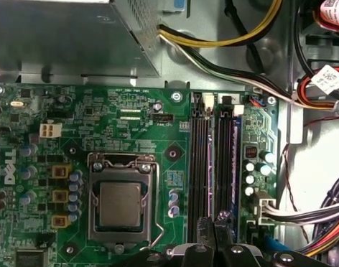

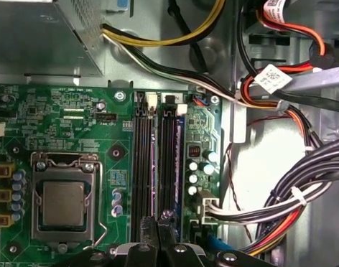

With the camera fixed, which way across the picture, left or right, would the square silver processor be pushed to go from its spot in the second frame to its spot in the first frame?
Right
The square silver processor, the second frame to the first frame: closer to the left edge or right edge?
Right edge
